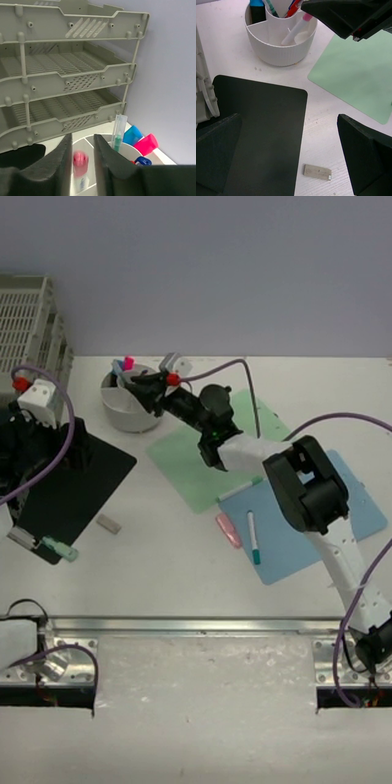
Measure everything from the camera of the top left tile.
Moving straight along its axis, the tool tip reaches the level of the trays seen at [55, 84] after 7.0 inches.
Compared with the jaws, the trays seen at [55, 84] is off to the left.
